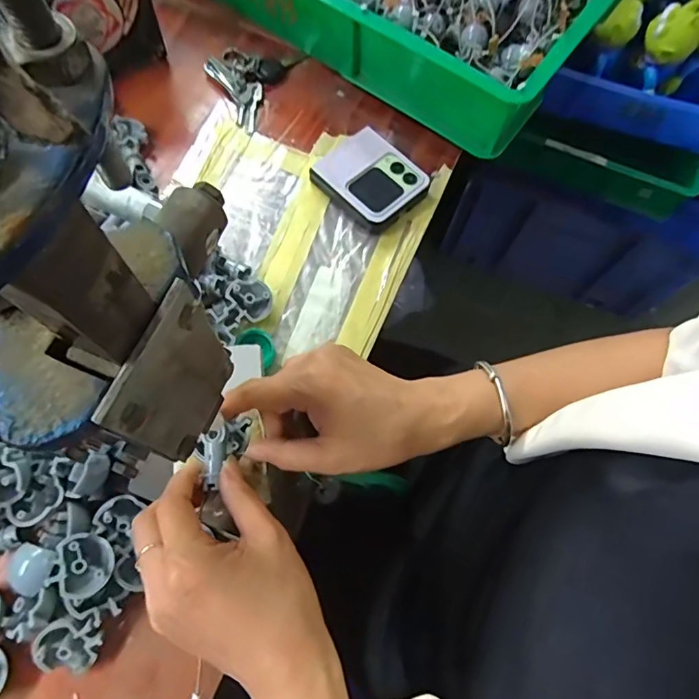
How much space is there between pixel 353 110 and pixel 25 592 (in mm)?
496

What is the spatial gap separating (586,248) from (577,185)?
0.24 metres

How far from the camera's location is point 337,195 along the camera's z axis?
44.1 cm

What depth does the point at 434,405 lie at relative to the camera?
0.30 m

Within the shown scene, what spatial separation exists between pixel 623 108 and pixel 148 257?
2.779 ft

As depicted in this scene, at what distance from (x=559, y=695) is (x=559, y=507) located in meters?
0.10

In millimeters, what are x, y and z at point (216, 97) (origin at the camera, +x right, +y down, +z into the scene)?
(-137, -260, 501)

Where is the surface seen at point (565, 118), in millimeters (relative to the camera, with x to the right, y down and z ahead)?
(349, -373, 785)

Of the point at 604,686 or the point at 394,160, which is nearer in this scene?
the point at 604,686

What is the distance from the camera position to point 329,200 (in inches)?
17.87

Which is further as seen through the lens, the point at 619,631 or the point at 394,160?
the point at 394,160

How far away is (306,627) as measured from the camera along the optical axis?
242 mm

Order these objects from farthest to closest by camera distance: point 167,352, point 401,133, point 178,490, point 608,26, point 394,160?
point 608,26 > point 401,133 > point 394,160 > point 178,490 > point 167,352

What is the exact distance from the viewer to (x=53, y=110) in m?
0.08

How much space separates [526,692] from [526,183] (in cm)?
87.7

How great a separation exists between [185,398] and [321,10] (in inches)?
16.76

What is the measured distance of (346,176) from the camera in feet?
1.44

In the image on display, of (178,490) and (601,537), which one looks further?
(178,490)

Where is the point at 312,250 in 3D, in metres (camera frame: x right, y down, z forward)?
(-0.033, -0.088, 0.434)

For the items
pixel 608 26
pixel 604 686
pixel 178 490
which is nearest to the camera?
pixel 604 686

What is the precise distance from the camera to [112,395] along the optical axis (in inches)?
5.74

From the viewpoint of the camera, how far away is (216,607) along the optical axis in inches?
8.89

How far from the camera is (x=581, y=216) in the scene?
0.97 meters
